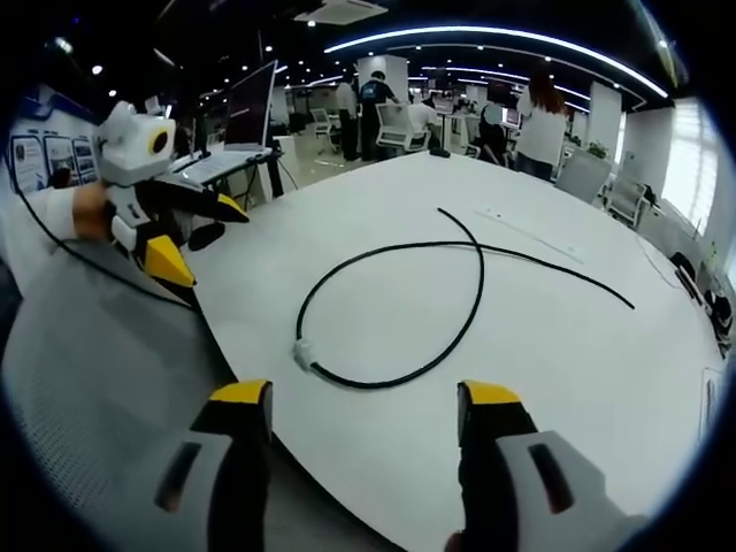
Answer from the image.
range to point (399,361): 25 centimetres
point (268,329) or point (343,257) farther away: Point (343,257)
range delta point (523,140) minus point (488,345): 122 centimetres
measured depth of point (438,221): 48 centimetres
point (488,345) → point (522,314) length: 8 centimetres
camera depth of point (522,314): 29 centimetres
